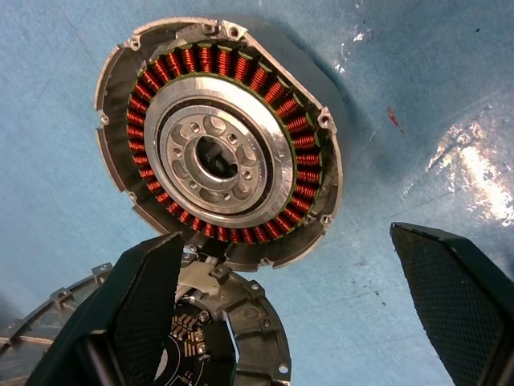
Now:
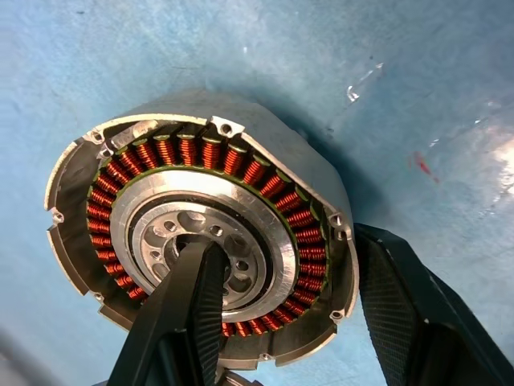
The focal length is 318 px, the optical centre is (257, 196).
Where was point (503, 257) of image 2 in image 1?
[444, 200]
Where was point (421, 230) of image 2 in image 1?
[385, 174]
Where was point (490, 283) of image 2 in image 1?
[432, 222]
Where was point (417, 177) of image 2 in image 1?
[387, 128]
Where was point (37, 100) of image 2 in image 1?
[49, 29]
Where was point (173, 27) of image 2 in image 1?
out of view
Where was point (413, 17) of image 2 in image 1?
out of view
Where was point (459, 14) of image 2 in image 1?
out of view
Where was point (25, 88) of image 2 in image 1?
[38, 15]
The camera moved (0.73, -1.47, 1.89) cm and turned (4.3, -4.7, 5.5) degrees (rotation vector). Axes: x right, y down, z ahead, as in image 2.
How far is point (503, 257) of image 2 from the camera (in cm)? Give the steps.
Same point in image 1: (444, 200)
Lens distortion: small
Without the rotation = (444, 200) rotated by (-4.3, 4.7, -5.5) degrees = (482, 204)
Disparity in y = 204 − 257 = -53 px
Pixels from centre = 204 − 196 = 8 px
Depth = (focal length × move down − pixels from centre × move ahead) ÷ disparity = (318 × (-1.47) − 8 × 1.89) ÷ (-53) = (-467.46 − 15.12) ÷ (-53) = -482.58 ÷ (-53) = 9.1 cm
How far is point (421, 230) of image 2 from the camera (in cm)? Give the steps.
Same point in image 1: (385, 174)
Lens distortion: small
Without the rotation = (385, 174) rotated by (-4.3, 4.7, -5.5) degrees = (414, 184)
Disparity in y = 184 − 230 = -46 px
Pixels from centre = 184 − 196 = -12 px
Depth = (focal length × move down − pixels from centre × move ahead) ÷ disparity = (318 × (-1.47) − (-12) × 1.89) ÷ (-46) = (-467.46 − (-22.68)) ÷ (-46) = -444.78 ÷ (-46) = 9.7 cm
